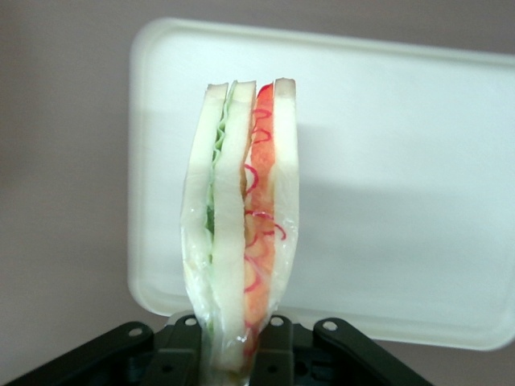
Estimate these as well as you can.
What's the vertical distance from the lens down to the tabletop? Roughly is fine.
279 mm
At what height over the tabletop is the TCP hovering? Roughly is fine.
132 mm
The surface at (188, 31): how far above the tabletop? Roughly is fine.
0 mm
